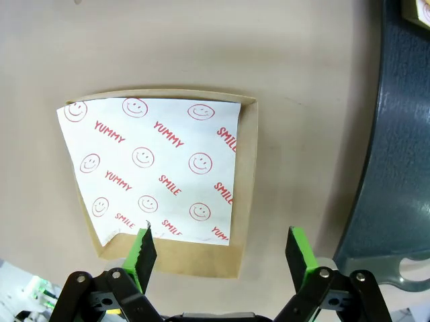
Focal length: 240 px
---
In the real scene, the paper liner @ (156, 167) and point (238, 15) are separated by five inches, point to point.
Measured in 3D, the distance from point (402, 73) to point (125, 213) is ten inches.
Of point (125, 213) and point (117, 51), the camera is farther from point (125, 213).
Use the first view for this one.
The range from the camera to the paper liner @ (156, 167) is seven inches.
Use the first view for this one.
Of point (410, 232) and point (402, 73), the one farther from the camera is point (410, 232).
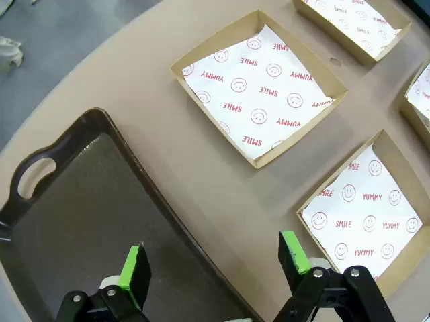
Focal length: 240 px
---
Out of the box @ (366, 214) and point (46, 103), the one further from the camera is point (46, 103).
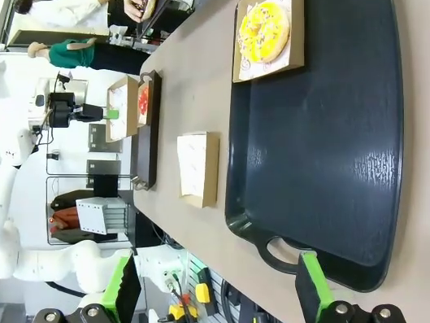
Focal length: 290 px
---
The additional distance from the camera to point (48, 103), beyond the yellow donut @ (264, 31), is ten inches.
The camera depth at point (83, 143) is one hundred fifty-five inches.
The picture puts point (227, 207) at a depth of eighteen inches.
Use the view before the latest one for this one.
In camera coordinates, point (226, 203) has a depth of ten inches.
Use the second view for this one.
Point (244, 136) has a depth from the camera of ten inches.
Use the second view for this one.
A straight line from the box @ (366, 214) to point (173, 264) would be eight inches long.
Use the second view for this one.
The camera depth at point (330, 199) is nine inches.
